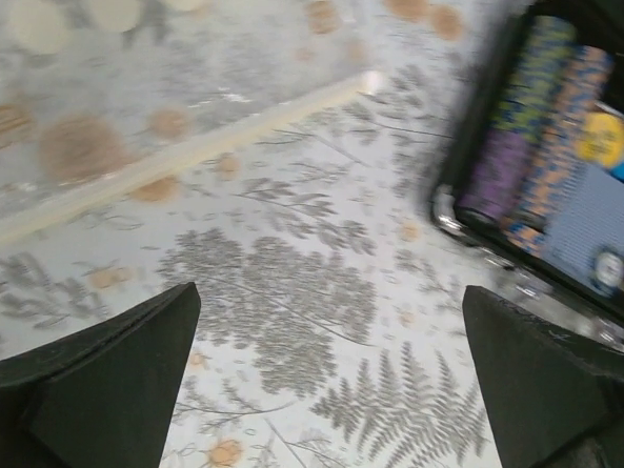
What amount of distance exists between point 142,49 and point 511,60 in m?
0.268

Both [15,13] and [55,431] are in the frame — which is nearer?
[55,431]

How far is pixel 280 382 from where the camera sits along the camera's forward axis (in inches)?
12.38

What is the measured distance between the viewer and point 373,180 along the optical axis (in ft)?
1.116

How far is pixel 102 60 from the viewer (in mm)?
287

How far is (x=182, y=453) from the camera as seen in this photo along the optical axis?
0.294 m

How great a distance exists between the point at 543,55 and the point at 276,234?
0.246 metres

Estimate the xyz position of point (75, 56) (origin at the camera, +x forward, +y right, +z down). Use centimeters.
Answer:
(28.3, -14.4, -10.9)

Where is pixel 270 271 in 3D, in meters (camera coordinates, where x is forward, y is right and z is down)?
(0.315, -0.028, 0.026)

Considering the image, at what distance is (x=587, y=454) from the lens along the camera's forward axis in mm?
74

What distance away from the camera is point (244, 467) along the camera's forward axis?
0.305m

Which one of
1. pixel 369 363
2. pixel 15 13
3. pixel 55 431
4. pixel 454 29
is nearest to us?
pixel 55 431

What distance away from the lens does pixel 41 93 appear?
10.89 inches

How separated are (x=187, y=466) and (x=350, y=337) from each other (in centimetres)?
13.7

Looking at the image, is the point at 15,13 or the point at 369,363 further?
the point at 369,363

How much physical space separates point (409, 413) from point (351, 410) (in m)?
0.049

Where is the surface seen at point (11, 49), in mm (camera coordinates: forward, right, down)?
(273, -176, -108)

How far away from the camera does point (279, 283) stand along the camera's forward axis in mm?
317

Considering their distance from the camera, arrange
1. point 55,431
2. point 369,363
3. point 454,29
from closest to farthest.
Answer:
point 55,431, point 369,363, point 454,29

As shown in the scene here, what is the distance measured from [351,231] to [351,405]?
0.128 metres

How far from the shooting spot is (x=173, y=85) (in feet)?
0.982

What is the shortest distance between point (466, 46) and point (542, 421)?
13.79 inches
